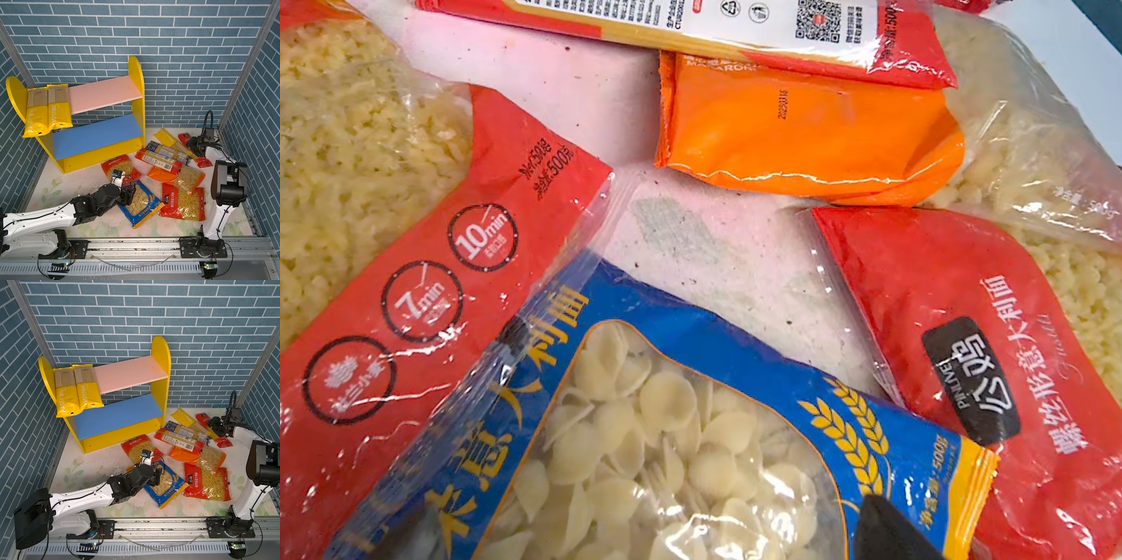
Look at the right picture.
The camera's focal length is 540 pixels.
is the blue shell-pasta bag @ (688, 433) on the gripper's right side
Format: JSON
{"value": true}
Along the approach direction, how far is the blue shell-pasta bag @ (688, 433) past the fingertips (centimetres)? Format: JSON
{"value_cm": 8}
